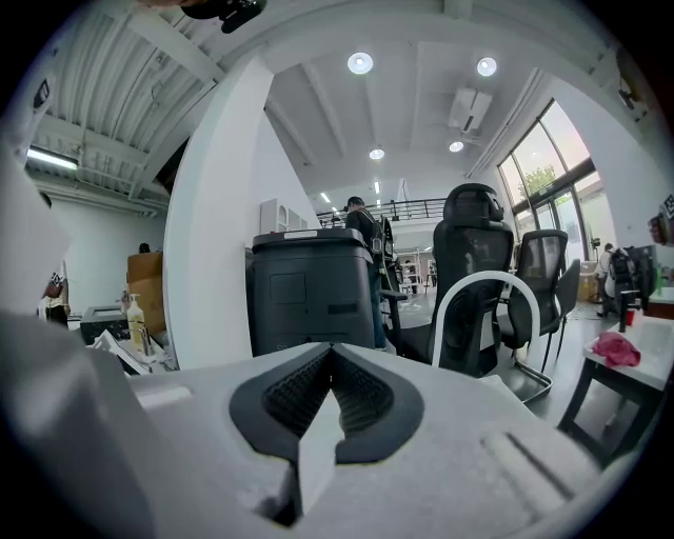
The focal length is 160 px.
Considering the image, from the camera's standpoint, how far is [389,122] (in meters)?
3.878

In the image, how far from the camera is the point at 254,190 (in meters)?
1.903

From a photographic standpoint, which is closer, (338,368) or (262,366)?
(262,366)

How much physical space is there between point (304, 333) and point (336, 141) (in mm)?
6260

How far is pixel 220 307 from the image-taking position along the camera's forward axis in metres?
0.479

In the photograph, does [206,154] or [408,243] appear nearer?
[206,154]

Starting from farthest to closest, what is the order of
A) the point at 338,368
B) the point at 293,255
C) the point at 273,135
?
the point at 273,135 → the point at 293,255 → the point at 338,368

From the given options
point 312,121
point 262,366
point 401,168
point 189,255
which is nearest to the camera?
point 262,366

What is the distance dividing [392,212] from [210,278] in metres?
6.513

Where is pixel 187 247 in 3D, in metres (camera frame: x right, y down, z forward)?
(-0.445, -0.054, 0.383)

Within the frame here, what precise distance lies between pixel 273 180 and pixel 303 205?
1.059 meters

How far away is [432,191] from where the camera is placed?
568.5cm

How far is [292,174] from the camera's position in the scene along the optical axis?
2928 mm

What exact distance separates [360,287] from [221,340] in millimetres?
572

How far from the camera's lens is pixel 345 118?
12.824 feet

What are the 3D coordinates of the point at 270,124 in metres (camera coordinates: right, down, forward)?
(-1.141, -2.522, 2.175)

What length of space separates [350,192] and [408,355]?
22.052ft

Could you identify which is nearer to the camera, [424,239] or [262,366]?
[262,366]

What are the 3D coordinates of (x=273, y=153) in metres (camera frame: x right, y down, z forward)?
(-1.047, -1.944, 2.315)

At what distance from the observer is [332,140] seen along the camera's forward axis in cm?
476.1

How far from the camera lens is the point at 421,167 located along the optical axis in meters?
5.129

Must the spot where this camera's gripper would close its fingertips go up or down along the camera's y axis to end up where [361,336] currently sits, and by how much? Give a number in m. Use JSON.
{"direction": "down", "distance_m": 0.244}

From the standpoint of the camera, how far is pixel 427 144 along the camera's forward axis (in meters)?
4.303

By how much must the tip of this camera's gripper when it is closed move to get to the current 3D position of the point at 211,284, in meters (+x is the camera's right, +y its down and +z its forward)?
(-0.403, 0.011, 0.347)

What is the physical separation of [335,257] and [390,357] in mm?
573

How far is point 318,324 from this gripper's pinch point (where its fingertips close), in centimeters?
55.4

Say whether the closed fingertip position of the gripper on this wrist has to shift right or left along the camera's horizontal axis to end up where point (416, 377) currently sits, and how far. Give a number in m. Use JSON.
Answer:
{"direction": "right", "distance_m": 0.047}
